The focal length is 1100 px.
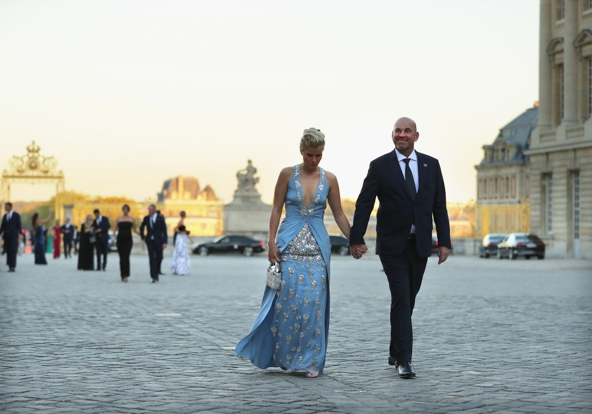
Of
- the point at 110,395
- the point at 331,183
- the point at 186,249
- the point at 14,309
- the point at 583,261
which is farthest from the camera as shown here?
the point at 583,261

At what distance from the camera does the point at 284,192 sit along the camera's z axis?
26.9 ft

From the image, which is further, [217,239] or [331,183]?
[217,239]

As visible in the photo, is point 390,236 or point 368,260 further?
point 368,260

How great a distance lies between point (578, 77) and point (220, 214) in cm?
1956

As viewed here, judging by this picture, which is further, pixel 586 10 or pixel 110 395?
pixel 586 10

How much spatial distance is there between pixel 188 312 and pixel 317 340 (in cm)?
613

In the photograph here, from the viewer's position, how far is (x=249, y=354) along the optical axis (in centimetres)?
798

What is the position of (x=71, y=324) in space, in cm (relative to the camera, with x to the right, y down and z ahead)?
(-241, 126, 1178)

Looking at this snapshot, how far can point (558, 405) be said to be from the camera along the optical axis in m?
6.53

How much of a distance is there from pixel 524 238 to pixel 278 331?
1566 inches

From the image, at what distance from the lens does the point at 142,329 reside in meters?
11.3

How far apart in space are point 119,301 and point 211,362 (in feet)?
24.1

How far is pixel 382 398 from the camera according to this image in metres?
6.79

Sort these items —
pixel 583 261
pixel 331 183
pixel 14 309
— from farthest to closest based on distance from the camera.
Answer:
pixel 583 261
pixel 14 309
pixel 331 183

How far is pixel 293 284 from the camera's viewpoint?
800 cm

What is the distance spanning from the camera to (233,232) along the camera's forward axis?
56000mm

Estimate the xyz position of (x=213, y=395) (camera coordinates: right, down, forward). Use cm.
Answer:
(-52, 119, 690)

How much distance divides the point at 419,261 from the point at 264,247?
44.7 m

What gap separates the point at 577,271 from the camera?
31562 mm

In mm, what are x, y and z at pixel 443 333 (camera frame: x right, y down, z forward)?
(1481, 1271, 11031)

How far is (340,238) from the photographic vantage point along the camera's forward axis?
5284 centimetres

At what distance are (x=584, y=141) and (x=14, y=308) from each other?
120 ft
